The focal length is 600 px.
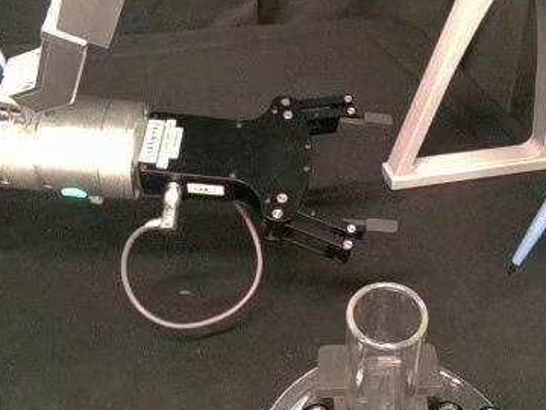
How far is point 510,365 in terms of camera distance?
37.3 centimetres

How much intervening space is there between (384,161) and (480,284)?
153mm

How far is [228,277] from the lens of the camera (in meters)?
0.43

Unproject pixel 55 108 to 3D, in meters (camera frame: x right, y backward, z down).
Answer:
(-0.107, -0.305, -0.048)

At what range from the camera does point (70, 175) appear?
1.099 ft

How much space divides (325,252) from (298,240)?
0.055 ft

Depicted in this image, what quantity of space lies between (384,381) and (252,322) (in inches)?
10.02

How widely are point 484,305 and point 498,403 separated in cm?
7.4

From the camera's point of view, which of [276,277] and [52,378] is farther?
[276,277]

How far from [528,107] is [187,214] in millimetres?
583

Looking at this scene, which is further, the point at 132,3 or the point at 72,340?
the point at 132,3

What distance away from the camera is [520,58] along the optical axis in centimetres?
81.2

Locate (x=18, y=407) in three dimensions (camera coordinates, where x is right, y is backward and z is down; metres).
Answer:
(-0.142, -0.355, 0.114)

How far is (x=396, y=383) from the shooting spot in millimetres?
148

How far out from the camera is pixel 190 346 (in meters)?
0.38

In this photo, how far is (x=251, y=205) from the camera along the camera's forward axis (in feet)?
1.16

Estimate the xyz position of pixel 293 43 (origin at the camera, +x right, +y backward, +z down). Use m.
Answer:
(0.025, -0.716, -0.196)

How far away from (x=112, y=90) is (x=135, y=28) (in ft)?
0.44

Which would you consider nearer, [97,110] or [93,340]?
[97,110]

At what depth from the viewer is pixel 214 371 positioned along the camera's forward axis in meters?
0.37

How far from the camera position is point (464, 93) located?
62.1 cm

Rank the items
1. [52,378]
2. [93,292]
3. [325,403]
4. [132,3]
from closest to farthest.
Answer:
[325,403], [52,378], [93,292], [132,3]

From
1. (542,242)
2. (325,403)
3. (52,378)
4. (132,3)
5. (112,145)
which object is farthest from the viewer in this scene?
(132,3)
